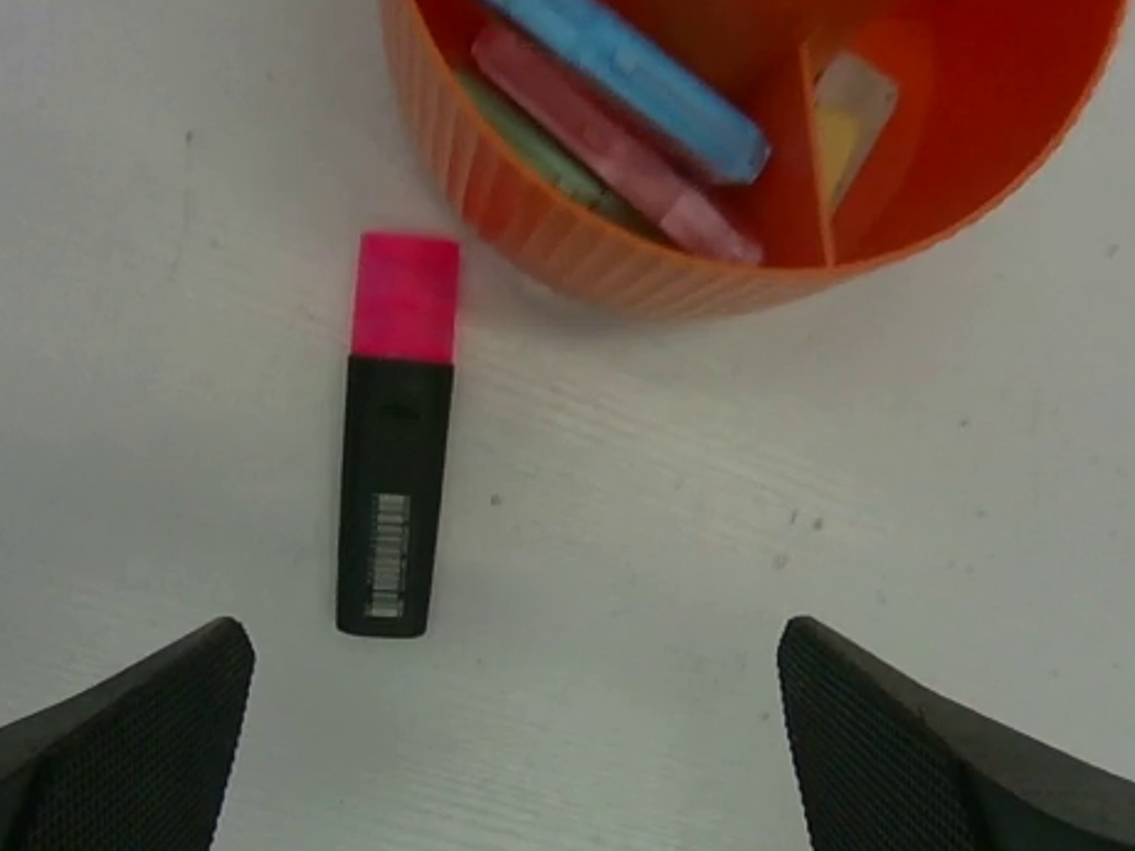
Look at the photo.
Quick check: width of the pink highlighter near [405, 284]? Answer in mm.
It measures about 25 mm.

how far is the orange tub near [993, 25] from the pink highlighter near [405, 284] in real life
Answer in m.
Straight line: 0.153 m.

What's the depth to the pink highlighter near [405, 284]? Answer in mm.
244 mm, roughly.

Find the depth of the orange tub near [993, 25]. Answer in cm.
Close to 22.4 cm.

